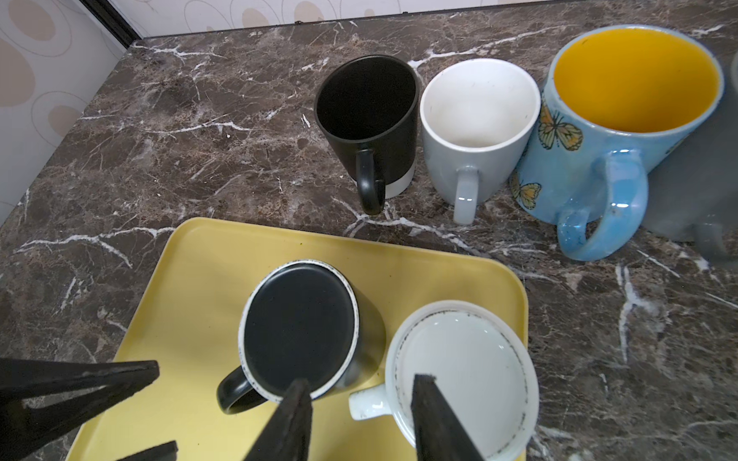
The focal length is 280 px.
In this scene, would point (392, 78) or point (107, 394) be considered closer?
point (107, 394)

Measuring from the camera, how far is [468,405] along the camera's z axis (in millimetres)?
152

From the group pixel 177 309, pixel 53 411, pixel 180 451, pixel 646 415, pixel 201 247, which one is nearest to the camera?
pixel 53 411

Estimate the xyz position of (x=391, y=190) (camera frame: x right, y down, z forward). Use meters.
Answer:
(0.023, -0.038, 0.290)

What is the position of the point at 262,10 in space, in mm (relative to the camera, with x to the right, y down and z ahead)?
(-193, -374, 506)

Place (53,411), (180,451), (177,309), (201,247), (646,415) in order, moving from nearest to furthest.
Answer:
(53,411)
(646,415)
(180,451)
(177,309)
(201,247)

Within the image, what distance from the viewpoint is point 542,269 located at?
249mm

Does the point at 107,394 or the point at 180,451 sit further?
the point at 180,451

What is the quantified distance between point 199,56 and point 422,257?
1.746 feet

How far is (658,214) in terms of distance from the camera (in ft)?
0.743

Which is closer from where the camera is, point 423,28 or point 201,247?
point 201,247

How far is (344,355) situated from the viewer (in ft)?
0.524

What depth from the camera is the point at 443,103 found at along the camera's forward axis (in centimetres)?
23.1

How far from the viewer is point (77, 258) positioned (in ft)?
1.218

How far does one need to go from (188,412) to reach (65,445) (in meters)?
0.140

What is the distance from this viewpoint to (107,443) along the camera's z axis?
0.866 ft

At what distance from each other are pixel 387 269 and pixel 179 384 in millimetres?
230

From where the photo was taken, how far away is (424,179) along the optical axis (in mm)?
308

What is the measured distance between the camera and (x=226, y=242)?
324 mm

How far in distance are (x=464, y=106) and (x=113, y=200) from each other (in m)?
0.483

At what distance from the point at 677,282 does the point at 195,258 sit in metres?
0.453

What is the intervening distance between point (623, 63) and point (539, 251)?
139mm

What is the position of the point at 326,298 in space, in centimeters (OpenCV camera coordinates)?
(-2.7, 3.9, 17.5)
